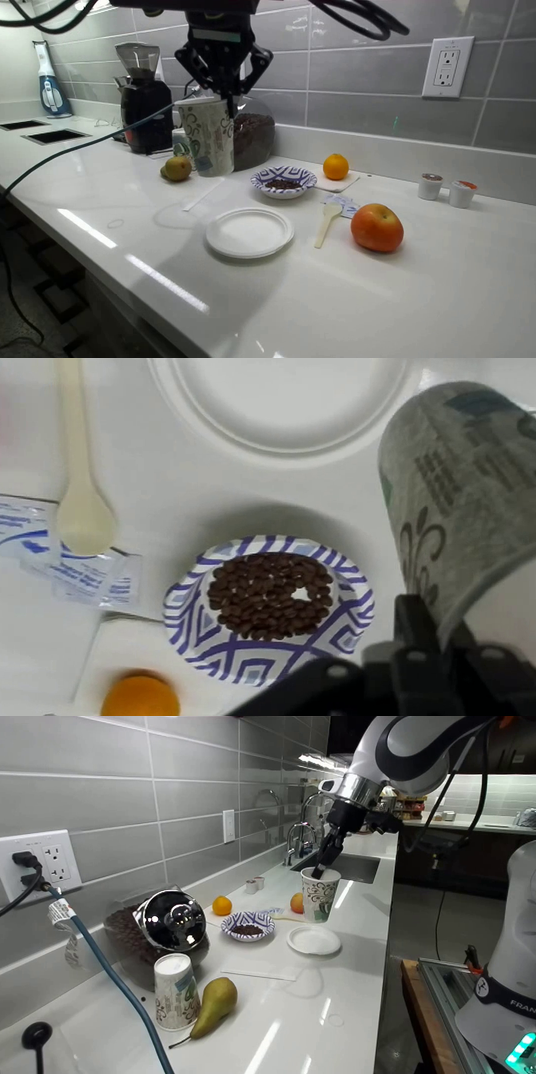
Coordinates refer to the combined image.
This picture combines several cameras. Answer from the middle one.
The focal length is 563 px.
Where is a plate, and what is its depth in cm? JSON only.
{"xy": [289, 362], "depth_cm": 31.4}
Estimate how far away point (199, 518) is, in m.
0.38
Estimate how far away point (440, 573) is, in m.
0.15
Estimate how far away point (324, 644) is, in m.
0.45
